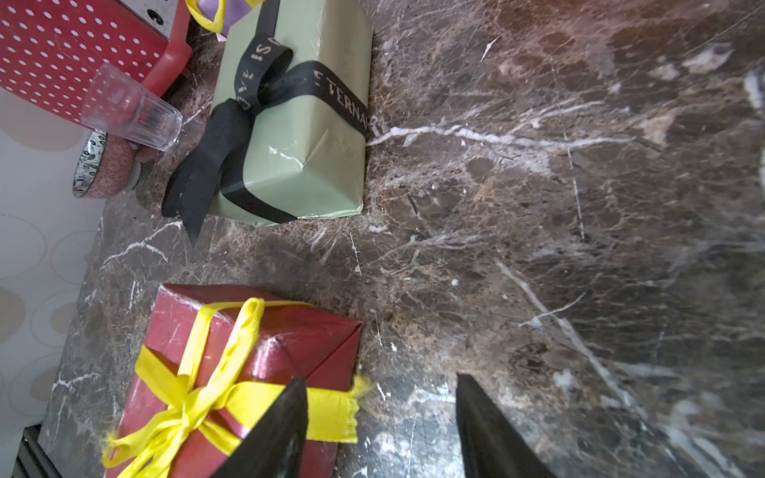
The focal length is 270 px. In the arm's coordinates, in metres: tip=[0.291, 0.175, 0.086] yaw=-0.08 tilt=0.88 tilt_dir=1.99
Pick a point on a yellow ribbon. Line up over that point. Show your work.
Yellow ribbon: at (152, 445)
Spot straight below the gripper: (446, 362)
Offset right in the picture: about -0.135 m
Offset up in the picture: about -0.039 m
Picture right, in the arm's axes = (cos(yaw), sin(yaw)) = (cos(-0.08), sin(-0.08)) = (0.997, -0.080)
Picture up, in the arm's axes = (-sin(yaw), cos(yaw)) = (0.080, 0.997)
Move = offset right * picture right + offset up * picture up = -0.135 * (0.997, -0.080) + (-0.039) * (0.080, 0.997) = (-0.138, -0.028) m
Target = tip + move = (0.291, 0.175) + (-0.138, -0.028) = (0.153, 0.147) m
Distance to move = sqrt((-0.138)^2 + (-0.028)^2) = 0.141 m
Lined up to begin with (within 0.02 m)? 0.141 >= 0.02, so no
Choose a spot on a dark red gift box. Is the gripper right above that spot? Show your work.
Dark red gift box: at (306, 344)
Spot straight below the gripper: (446, 362)
Offset right in the picture: about -0.059 m
Offset up in the picture: about 0.010 m
Picture right, in the arm's axes = (cos(yaw), sin(yaw)) = (cos(-0.08), sin(-0.08)) = (0.997, -0.080)
Picture up, in the arm's axes = (-sin(yaw), cos(yaw)) = (0.080, 0.997)
Move = offset right * picture right + offset up * picture up = -0.059 * (0.997, -0.080) + 0.010 * (0.080, 0.997) = (-0.058, 0.015) m
Target = tip + move = (0.291, 0.175) + (-0.058, 0.015) = (0.233, 0.190) m
Distance to move = sqrt((-0.058)^2 + 0.015^2) = 0.060 m
Lined up (within 0.02 m)? 0.060 >= 0.02, so no
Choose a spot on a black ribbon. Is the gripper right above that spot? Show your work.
Black ribbon: at (267, 85)
Spot straight below the gripper: (446, 362)
Offset right in the picture: about -0.086 m
Offset up in the picture: about 0.160 m
Picture right, in the arm's axes = (cos(yaw), sin(yaw)) = (cos(-0.08), sin(-0.08)) = (0.997, -0.080)
Picture up, in the arm's axes = (-sin(yaw), cos(yaw)) = (0.080, 0.997)
Move = offset right * picture right + offset up * picture up = -0.086 * (0.997, -0.080) + 0.160 * (0.080, 0.997) = (-0.073, 0.166) m
Target = tip + move = (0.291, 0.175) + (-0.073, 0.166) = (0.218, 0.341) m
Distance to move = sqrt((-0.073)^2 + 0.166^2) = 0.181 m
Lined up (within 0.02 m)? 0.181 >= 0.02, so no
